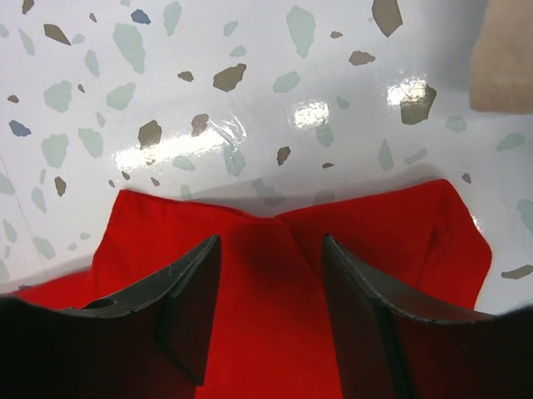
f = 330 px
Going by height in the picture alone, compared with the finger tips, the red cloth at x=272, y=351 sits lower.
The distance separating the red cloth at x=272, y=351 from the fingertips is 0.073 metres.
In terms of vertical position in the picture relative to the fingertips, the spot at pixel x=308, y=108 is further up.
